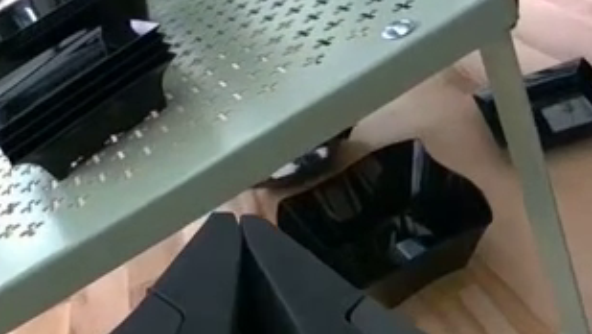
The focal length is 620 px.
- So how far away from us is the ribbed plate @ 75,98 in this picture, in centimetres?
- 19.2 cm
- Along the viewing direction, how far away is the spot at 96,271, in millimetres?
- 169 mm
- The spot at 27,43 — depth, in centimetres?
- 22.7 cm
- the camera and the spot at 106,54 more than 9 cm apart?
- yes
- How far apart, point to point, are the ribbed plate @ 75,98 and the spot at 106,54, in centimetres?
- 2.3 cm
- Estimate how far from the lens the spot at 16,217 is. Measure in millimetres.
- 191 mm
